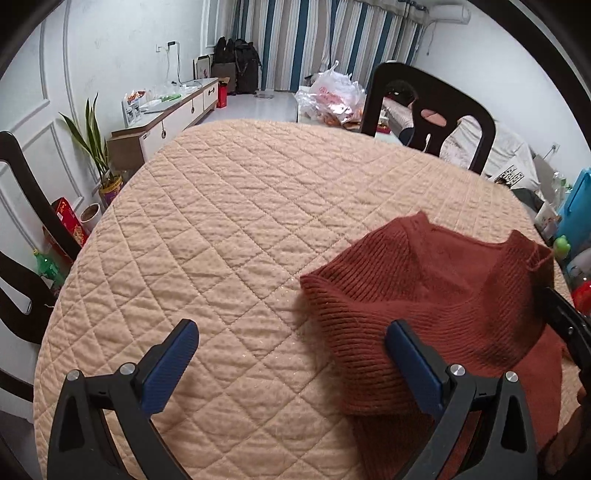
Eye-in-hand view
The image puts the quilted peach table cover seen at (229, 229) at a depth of 18.4 centimetres.
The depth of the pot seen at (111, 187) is 96.8 centimetres.
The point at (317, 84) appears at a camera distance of 107.5 centimetres.
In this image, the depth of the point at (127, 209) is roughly 18.5 centimetres.
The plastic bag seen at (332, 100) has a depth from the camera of 105.8 centimetres.
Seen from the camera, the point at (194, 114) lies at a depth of 166.7 centimetres.
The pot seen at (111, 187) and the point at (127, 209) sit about 122.3 centimetres from each other.
